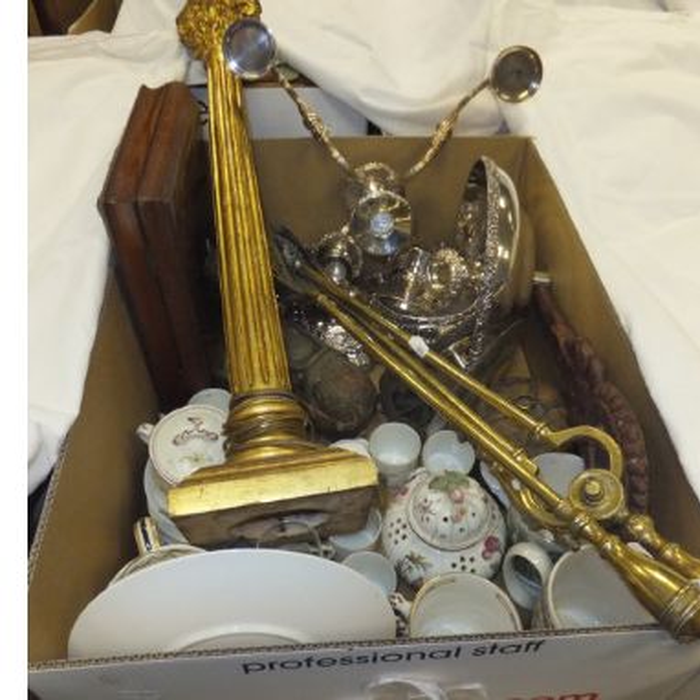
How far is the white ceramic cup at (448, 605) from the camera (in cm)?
60.4
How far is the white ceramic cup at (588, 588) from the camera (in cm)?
62.0
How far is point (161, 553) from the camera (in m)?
0.604
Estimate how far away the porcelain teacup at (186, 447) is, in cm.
62.7
